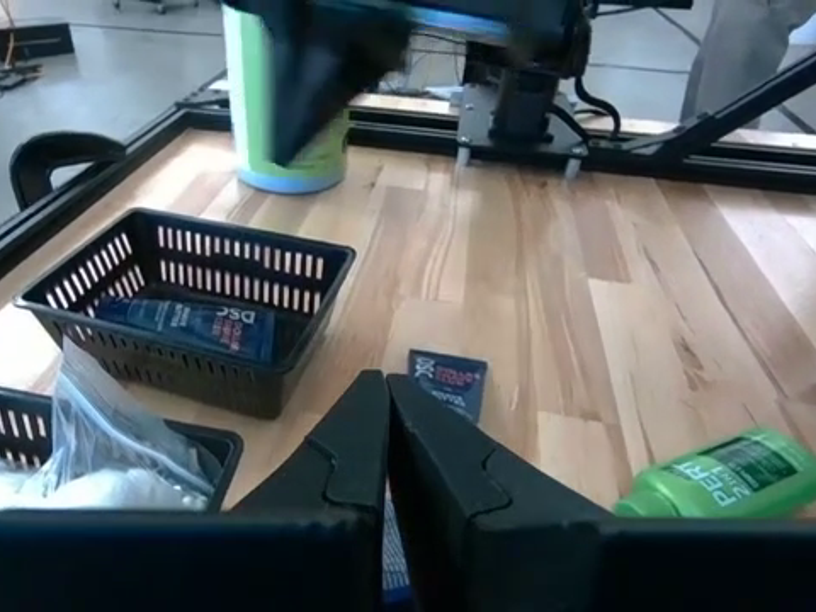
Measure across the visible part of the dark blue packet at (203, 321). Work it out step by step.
Physical span ≈ 10.6 cm
Endpoints: (102, 298), (272, 338)
Apparent span = √((272 - 102)² + (338 - 298)²) = 175 px
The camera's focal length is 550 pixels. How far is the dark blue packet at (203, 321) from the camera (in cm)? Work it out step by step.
Depth = focal length · physical span / apparent span = 550 · 10.6 / 175 = 33.3 cm
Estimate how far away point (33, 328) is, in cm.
34.4
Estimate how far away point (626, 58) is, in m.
3.458
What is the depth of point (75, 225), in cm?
45.0
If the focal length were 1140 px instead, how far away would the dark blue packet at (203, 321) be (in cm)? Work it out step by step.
Depth = focal length · physical span / apparent span = 1140 · 10.6 / 175 = 69.1 cm
